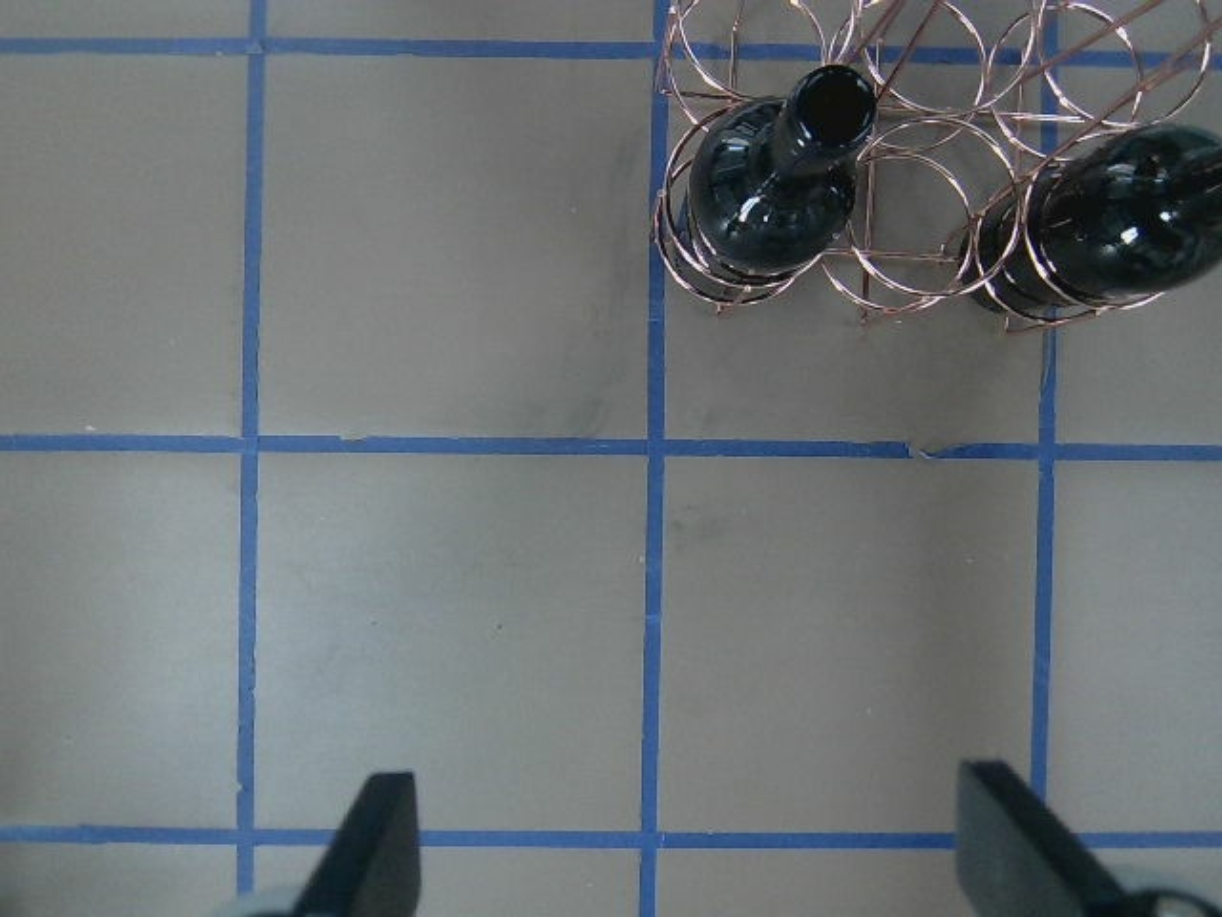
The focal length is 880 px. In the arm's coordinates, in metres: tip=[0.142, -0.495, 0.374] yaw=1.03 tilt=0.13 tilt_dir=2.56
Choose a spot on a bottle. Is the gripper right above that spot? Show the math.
Bottle: at (1121, 218)
Going straight down, the gripper lands at: (636, 578)
Offset right in the image ≈ 0.204 m
Offset up in the image ≈ 0.163 m
Image right, in the arm's axes = (cos(yaw), sin(yaw)) = (cos(1.03), sin(1.03)) = (0.515, 0.857)
Image up, in the arm's axes = (-sin(yaw), cos(yaw)) = (-0.857, 0.515)
Move = offset right × image right + offset up × image up = 0.204 × (0.515, 0.857) + 0.163 × (-0.857, 0.515) = (-0.035, 0.259) m
New position = tip + move = (0.142, -0.495) + (-0.035, 0.259) = (0.107, -0.236) m
Distance to move = √((-0.035)² + 0.259²) = 0.261 m
Lined up (within 0.02 m)? 0.261 ≥ 0.02, so no
